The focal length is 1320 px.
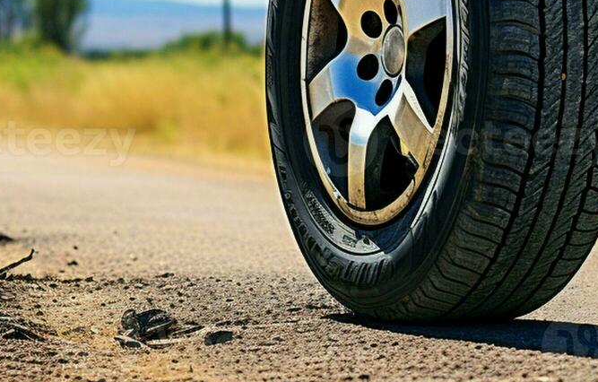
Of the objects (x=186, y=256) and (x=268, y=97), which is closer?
(x=268, y=97)

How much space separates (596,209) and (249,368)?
1135 mm

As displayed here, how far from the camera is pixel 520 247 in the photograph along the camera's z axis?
393 cm

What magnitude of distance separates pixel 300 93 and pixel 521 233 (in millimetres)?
1339

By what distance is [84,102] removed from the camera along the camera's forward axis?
2113cm

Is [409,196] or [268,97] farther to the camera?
[268,97]

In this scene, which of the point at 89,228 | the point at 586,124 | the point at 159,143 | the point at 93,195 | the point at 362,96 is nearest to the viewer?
the point at 586,124

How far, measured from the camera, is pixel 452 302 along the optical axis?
13.3ft

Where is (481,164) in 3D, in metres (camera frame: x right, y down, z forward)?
(0.51, -0.08, 3.79)

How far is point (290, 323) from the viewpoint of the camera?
4340 mm

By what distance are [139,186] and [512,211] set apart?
6593mm

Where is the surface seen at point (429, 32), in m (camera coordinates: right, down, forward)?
(0.41, -0.50, 4.25)

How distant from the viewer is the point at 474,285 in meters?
4.00

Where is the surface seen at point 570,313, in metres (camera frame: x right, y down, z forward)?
(0.91, 0.41, 4.57)

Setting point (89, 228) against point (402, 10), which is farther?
point (89, 228)

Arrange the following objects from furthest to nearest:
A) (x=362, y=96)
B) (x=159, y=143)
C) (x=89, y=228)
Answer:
(x=159, y=143), (x=89, y=228), (x=362, y=96)

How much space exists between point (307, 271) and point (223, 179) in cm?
578

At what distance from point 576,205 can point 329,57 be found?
4.35ft

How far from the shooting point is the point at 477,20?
3.85 m

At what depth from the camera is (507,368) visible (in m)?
3.56

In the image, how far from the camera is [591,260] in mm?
6053

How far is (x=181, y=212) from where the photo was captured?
814 centimetres

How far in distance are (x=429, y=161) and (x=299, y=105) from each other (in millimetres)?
984
